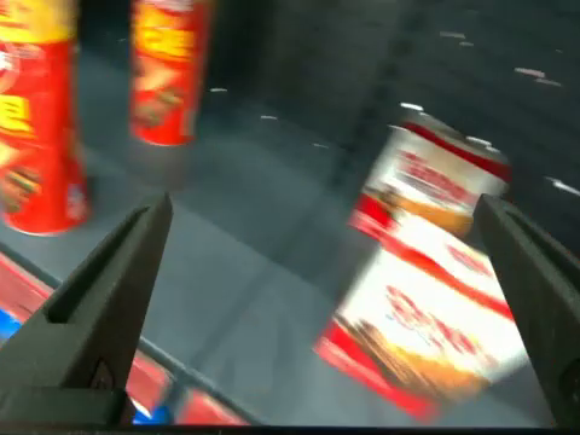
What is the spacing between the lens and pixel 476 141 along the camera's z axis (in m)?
0.425

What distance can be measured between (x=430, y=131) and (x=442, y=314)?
222 mm

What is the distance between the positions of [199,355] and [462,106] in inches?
13.99

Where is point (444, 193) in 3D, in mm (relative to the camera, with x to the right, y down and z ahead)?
(164, -25, 416)

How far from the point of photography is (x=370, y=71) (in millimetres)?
433

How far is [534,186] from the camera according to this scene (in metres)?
0.433

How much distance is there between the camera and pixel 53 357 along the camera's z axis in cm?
6.8

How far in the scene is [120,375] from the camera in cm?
8.6

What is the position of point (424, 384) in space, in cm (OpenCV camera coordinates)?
(10.5, 13.1, 30.4)

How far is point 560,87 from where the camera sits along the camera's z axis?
1.206 ft

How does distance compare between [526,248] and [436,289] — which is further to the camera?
[436,289]

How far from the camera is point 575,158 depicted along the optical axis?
39.9cm

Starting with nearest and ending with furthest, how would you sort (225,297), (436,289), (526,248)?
1. (526,248)
2. (436,289)
3. (225,297)

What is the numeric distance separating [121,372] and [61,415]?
0.030 m

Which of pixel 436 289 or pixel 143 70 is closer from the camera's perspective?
pixel 436 289

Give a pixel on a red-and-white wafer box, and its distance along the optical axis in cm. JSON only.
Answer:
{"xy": [433, 326], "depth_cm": 28.2}

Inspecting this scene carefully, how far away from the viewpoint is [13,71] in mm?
233

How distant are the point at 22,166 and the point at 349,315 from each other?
26.5 centimetres
